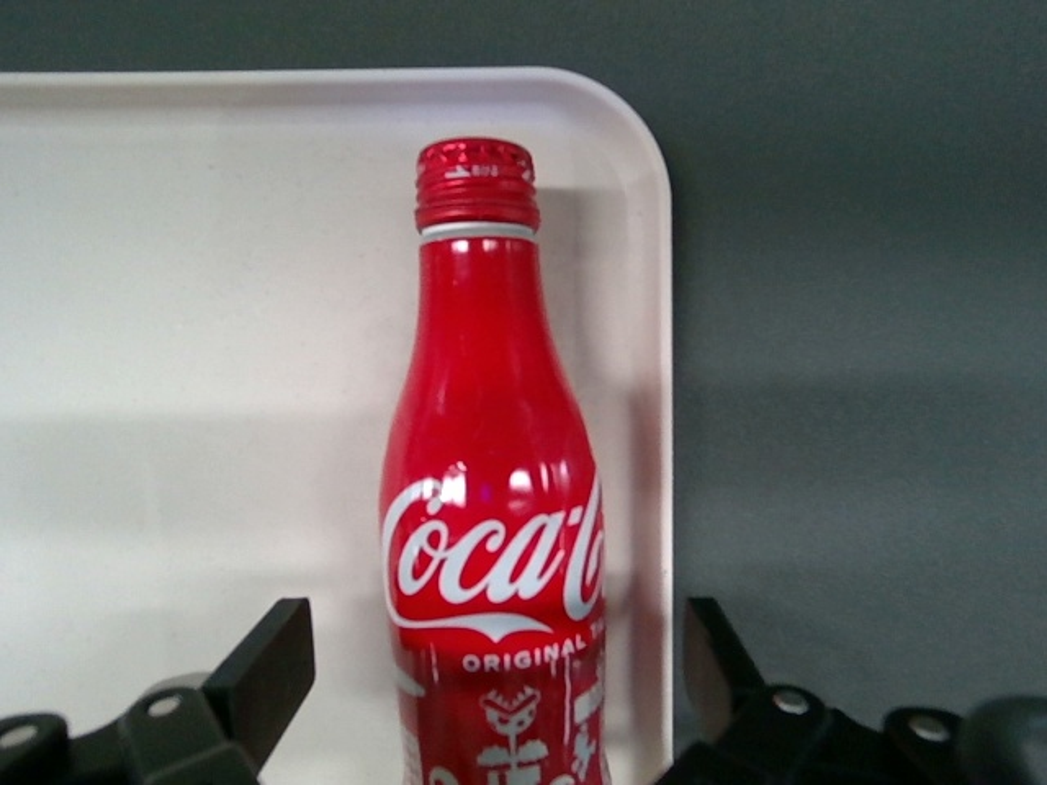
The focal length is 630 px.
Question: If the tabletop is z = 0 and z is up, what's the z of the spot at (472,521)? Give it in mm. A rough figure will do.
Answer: 56

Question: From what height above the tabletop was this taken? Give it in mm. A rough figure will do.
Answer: 183

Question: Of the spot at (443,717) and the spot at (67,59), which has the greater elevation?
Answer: spot at (443,717)

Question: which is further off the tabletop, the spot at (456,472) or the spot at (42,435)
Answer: spot at (456,472)

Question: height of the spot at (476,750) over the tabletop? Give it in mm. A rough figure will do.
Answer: 55

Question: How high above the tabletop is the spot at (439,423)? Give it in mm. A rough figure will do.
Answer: 50

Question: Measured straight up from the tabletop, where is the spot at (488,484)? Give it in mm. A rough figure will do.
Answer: 56

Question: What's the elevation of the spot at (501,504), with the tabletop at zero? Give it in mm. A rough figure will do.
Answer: 56

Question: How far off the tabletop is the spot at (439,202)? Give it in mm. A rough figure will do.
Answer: 44

